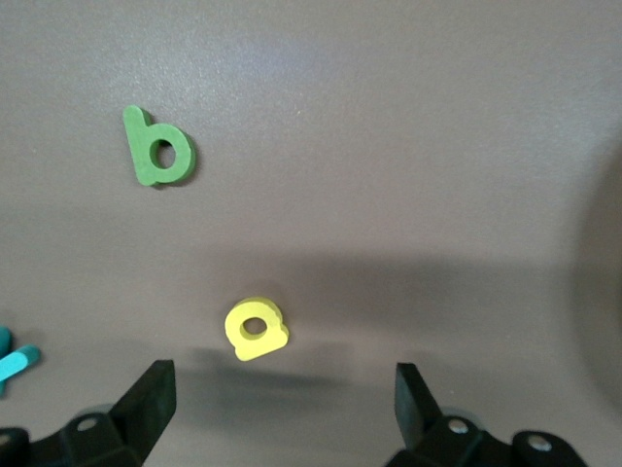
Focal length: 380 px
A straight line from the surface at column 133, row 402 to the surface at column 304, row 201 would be 0.098 m long.
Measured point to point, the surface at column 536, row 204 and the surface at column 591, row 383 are 0.091 m apart.
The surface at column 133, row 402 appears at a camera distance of 0.118 m.
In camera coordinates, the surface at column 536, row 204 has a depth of 0.166 m.
